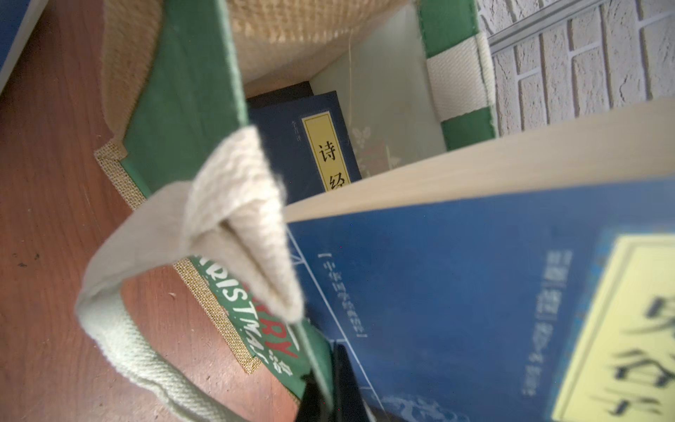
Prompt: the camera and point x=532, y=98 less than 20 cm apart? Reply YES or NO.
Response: NO

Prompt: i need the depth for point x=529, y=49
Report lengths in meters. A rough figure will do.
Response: about 0.54 m

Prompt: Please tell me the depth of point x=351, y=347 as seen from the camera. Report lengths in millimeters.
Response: about 98 mm

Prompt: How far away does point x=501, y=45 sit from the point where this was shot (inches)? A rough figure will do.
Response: about 23 in

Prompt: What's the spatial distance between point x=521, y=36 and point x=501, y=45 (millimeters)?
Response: about 39 mm

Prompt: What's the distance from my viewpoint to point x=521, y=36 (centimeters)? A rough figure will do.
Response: about 54 cm

